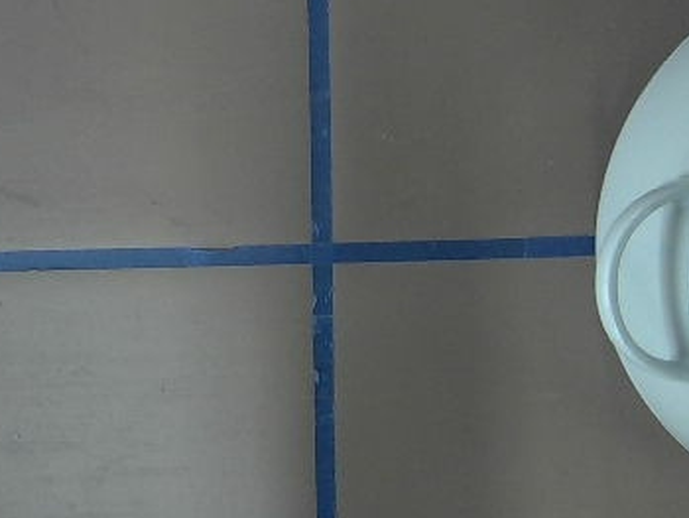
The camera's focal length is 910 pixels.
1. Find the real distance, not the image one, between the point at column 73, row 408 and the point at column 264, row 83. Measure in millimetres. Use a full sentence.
The vector from the point at column 73, row 408 to the point at column 264, row 83 has a length of 182 mm.
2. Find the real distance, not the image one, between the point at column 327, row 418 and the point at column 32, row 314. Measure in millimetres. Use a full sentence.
The vector from the point at column 327, row 418 to the point at column 32, row 314 has a length of 152 mm.
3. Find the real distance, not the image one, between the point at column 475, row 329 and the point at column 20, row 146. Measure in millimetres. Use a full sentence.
The vector from the point at column 475, row 329 to the point at column 20, row 146 has a length of 234 mm.
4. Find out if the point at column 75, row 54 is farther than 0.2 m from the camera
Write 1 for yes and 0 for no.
1
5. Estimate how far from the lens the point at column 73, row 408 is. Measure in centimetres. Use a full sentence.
The point at column 73, row 408 lies at roughly 43 cm from the camera.
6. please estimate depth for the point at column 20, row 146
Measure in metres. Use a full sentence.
The point at column 20, row 146 lies at roughly 0.42 m from the camera.
